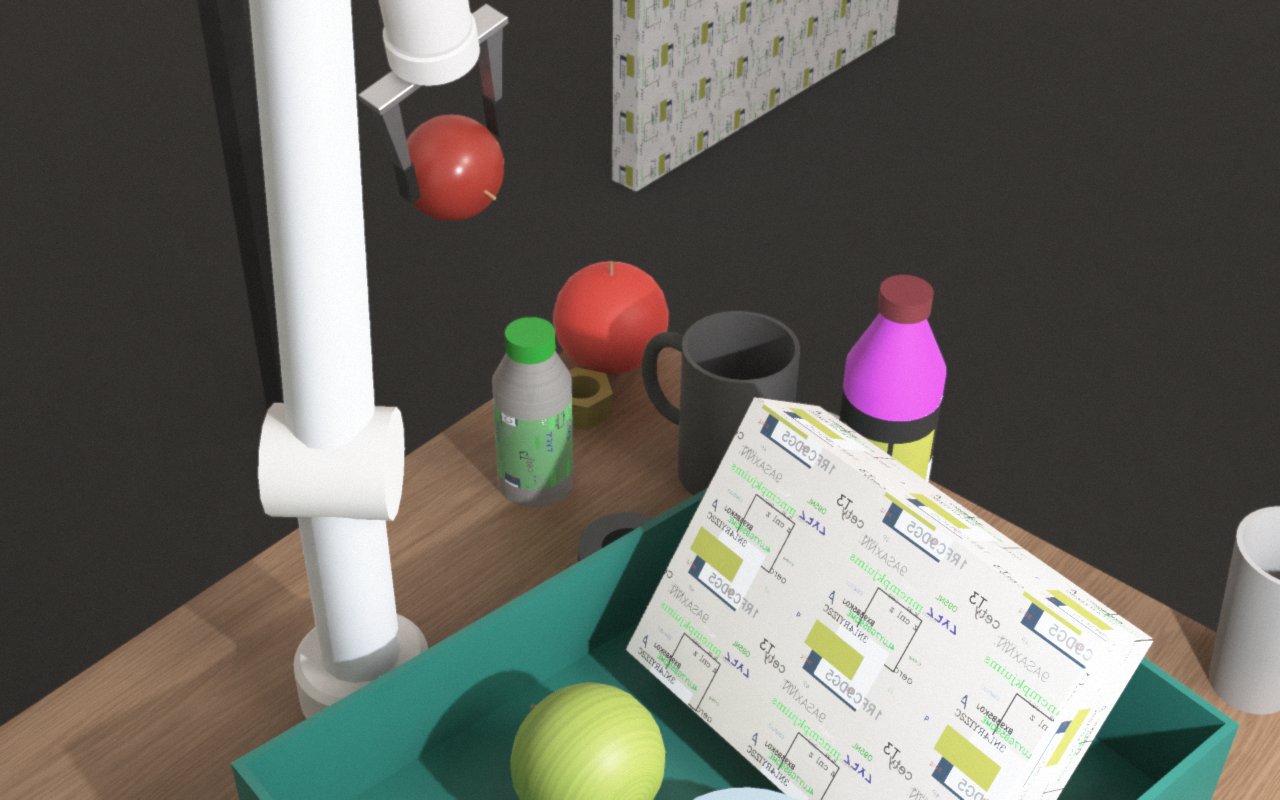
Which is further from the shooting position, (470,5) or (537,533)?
(470,5)

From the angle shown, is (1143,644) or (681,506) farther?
(681,506)

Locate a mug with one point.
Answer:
(715, 396)

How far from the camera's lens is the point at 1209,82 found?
3171 mm

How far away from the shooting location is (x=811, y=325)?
8.370 feet

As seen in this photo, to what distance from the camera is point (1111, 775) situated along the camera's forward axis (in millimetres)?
889

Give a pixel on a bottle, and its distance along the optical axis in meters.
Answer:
[533,416], 1.002 meters

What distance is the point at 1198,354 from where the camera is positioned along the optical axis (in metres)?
2.506

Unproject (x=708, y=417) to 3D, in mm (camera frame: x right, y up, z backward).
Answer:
(42, -11, -1011)

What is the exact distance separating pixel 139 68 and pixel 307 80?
2.632 metres

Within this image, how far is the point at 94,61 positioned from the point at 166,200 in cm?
55.0

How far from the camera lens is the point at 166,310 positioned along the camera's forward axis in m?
2.560

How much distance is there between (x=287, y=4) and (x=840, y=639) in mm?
400

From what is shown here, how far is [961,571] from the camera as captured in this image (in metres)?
0.783

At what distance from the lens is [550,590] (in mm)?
895

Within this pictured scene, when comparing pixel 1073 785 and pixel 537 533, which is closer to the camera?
pixel 1073 785

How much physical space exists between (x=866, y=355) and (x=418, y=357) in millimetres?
1598

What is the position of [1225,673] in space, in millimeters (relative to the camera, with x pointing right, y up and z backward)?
(328, -153, -922)

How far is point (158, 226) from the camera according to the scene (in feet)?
8.993
